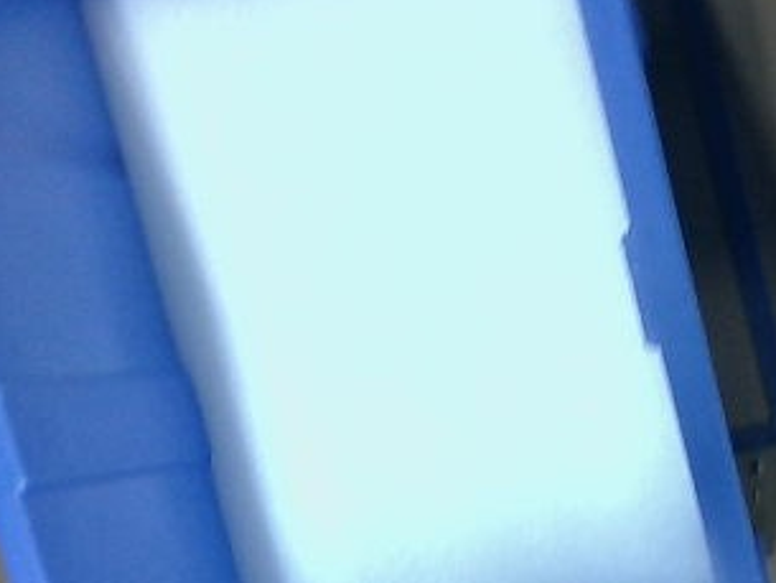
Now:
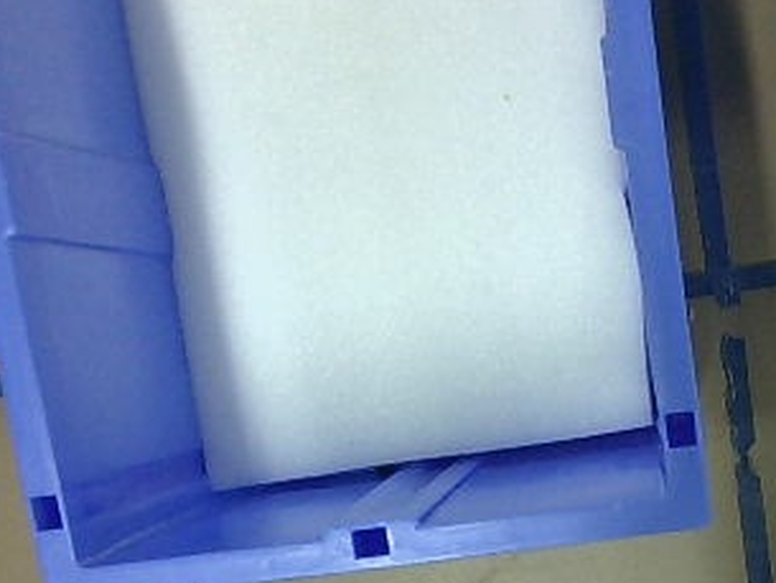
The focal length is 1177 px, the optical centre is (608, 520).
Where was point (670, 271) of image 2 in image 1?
[719, 475]
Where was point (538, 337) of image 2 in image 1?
[595, 511]
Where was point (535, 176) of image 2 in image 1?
[578, 344]
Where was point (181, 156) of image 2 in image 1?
[215, 357]
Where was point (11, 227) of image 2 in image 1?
[23, 480]
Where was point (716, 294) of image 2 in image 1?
out of view
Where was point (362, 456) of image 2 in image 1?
out of view
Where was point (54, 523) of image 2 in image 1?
out of view
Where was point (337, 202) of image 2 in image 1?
[375, 389]
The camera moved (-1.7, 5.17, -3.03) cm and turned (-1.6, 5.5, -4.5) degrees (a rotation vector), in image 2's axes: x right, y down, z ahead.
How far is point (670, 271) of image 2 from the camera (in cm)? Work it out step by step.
In image 1: (719, 475)
Lens distortion: small
With the camera's turn undone = (719, 475) rotated by (1.6, -5.5, 4.5) degrees = (610, 447)
Disparity in y = 447 − 271 = 176 px
Pixels from centre = 447 − 520 = -73 px
Depth = (focal length × move down − pixels from centre × move ahead) ÷ disparity = (1177 × 5.17 − (-73) × (-3.03)) ÷ 176 = (6085.09 − 221.19) ÷ 176 = 5863.9 ÷ 176 = 33.3 cm
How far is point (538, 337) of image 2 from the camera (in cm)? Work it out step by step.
In image 1: (595, 511)
Lens distortion: small
With the camera's turn undone = (595, 511) rotated by (1.6, -5.5, 4.5) degrees = (484, 473)
Disparity in y = 473 − 337 = 136 px
Pixels from centre = 473 − 520 = -47 px
Depth = (focal length × move down − pixels from centre × move ahead) ÷ disparity = (1177 × 5.17 − (-47) × (-3.03)) ÷ 136 = (6085.09 − 142.41) ÷ 136 = 5942.68 ÷ 136 = 43.7 cm
